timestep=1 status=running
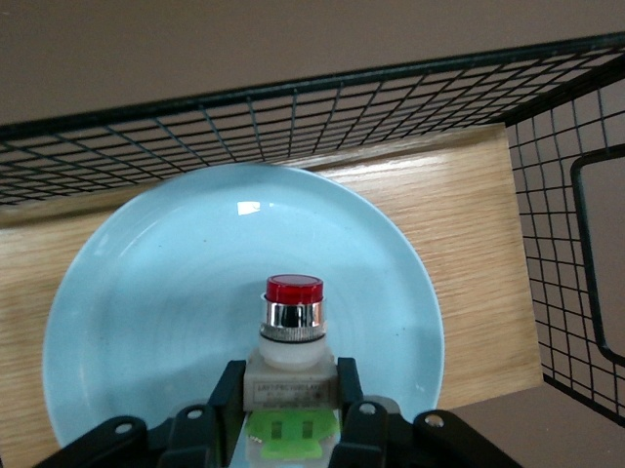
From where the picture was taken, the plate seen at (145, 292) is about 18.5 centimeters away.
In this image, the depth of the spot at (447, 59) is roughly 10.5 centimeters.
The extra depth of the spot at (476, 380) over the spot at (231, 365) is 5.7 centimeters.
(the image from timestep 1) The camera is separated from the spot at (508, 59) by 10.7 centimeters.
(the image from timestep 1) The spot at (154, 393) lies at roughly 18.9 centimeters from the camera.
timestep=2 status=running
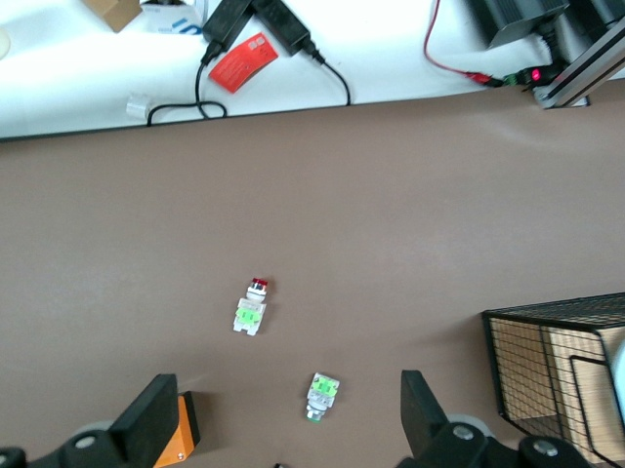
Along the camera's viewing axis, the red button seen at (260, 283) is 57.2 centimeters out.
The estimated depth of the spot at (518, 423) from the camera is 51.9 centimeters.
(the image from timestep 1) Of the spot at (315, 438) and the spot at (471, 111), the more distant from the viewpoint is the spot at (471, 111).
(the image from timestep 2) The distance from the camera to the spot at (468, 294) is 58.4 centimeters.
